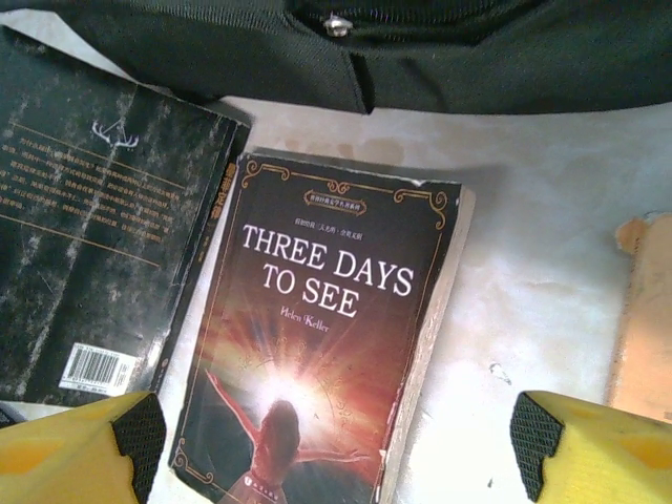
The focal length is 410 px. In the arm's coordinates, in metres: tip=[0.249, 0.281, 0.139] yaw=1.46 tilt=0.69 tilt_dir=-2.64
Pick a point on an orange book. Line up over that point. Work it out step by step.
Orange book: at (646, 315)
Spot straight below the gripper: (444, 347)
Offset right in the image ≈ 0.083 m
Offset up in the image ≈ 0.018 m
Image right, in the arm's axes = (cos(yaw), sin(yaw)) = (cos(1.46), sin(1.46)) = (0.111, 0.994)
Image up, in the arm's axes = (-sin(yaw), cos(yaw)) = (-0.994, 0.111)
Move = offset right × image right + offset up × image up = 0.083 × (0.111, 0.994) + 0.018 × (-0.994, 0.111) = (-0.009, 0.085) m
New position = tip + move = (0.249, 0.281) + (-0.009, 0.085) = (0.240, 0.366) m
Length of the move = √((-0.009)² + 0.085²) = 0.085 m
Lined up before the move (within 0.02 m)? 0.085 ≥ 0.02, so no
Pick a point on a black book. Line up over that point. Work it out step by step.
Black book: at (95, 263)
Spot straight below the gripper: (444, 347)
Offset right in the image ≈ -0.207 m
Offset up in the image ≈ 0.047 m
Image right, in the arm's axes = (cos(yaw), sin(yaw)) = (cos(1.46), sin(1.46)) = (0.111, 0.994)
Image up, in the arm's axes = (-sin(yaw), cos(yaw)) = (-0.994, 0.111)
Move = offset right × image right + offset up × image up = -0.207 × (0.111, 0.994) + 0.047 × (-0.994, 0.111) = (-0.070, -0.201) m
New position = tip + move = (0.249, 0.281) + (-0.070, -0.201) = (0.179, 0.080) m
Length of the move = √((-0.070)² + (-0.201)²) = 0.213 m
Lined up before the move (within 0.02 m)? 0.213 ≥ 0.02, so no
